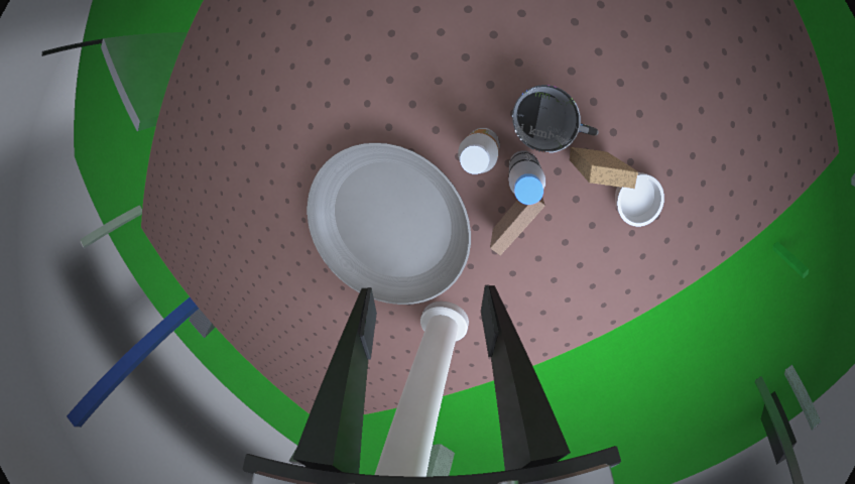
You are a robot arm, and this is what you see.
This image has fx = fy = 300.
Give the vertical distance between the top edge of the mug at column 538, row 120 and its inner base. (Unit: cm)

6.2 cm.

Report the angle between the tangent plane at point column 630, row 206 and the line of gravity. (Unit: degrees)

90 deg.

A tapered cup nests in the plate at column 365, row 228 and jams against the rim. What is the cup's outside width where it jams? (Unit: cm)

27.2 cm.

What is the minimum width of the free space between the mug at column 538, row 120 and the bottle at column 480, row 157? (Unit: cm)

2.7 cm.

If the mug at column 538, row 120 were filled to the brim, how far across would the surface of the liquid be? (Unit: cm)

7.7 cm.

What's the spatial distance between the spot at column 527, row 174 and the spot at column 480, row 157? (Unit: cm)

5.2 cm.

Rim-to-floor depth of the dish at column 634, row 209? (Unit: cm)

2.0 cm.

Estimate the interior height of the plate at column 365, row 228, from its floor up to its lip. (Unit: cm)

3.5 cm.

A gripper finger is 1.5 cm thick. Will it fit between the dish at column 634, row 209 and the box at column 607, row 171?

Yes.

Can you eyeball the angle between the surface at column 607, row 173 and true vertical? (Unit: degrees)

89 deg.

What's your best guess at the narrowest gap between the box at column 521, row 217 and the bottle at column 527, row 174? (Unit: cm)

0.6 cm.

